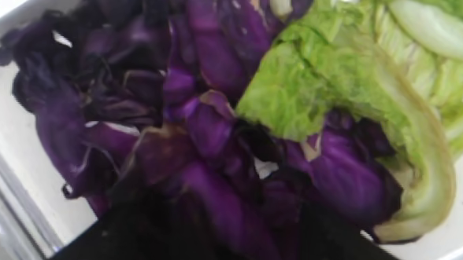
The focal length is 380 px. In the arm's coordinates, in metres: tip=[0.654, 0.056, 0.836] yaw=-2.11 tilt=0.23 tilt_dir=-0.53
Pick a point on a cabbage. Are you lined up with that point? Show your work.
Cabbage: pixel (200, 167)
Spot straight below the gripper: (218, 225)
Offset right in the picture ≈ -0.006 m
Offset up in the picture ≈ 0.018 m
Picture right, in the arm's axes = (cos(yaw), sin(yaw)) = (cos(-2.11), sin(-2.11)) = (-0.513, -0.858)
Picture up, in the arm's axes = (-sin(yaw), cos(yaw)) = (0.858, -0.513)
Move = offset right × picture right + offset up × picture up = -0.006 × (-0.513, -0.858) + 0.018 × (0.858, -0.513) = (0.019, -0.004) m
New position = tip + move = (0.654, 0.056) + (0.019, -0.004) = (0.673, 0.052) m
Distance to move = √(0.019² + (-0.004)²) = 0.019 m
Lined up (within 0.02 m)? 0.019 < 0.02, so yes
